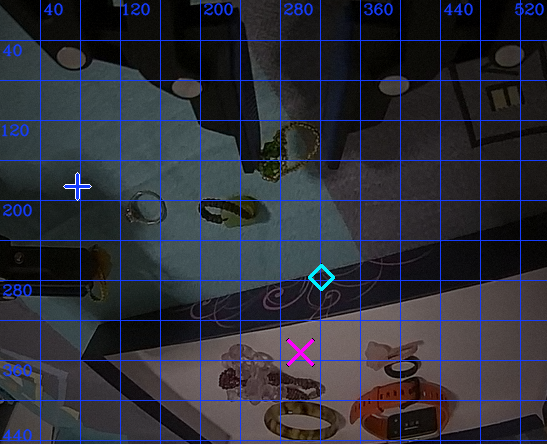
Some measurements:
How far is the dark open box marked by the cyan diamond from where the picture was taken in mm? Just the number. 182
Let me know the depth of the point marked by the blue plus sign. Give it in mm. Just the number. 179
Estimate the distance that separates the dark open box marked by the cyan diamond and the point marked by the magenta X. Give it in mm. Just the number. 71
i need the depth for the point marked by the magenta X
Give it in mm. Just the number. 228
